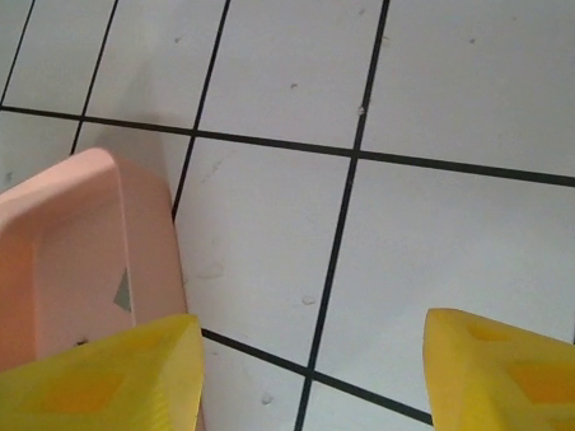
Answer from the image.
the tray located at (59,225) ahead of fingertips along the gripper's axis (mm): 194
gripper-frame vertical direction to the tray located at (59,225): down
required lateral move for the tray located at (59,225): left
